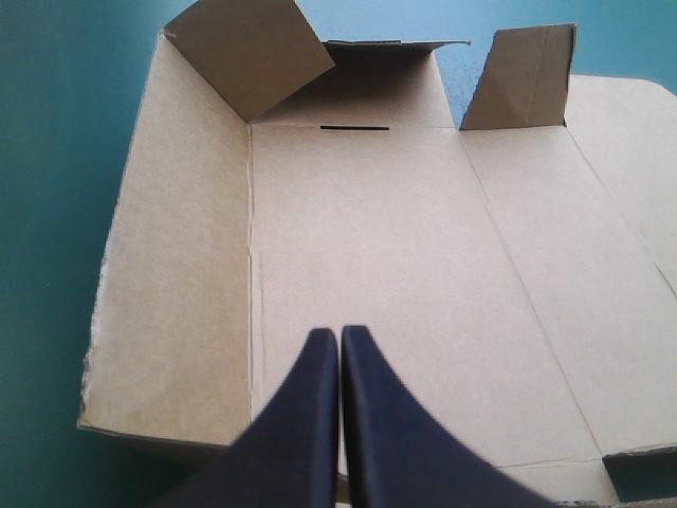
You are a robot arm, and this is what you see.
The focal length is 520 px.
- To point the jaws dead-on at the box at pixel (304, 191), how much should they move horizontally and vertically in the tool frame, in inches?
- left 0.9 in, down 1.6 in
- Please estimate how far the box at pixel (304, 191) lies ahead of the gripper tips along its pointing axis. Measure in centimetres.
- about 27.4 cm
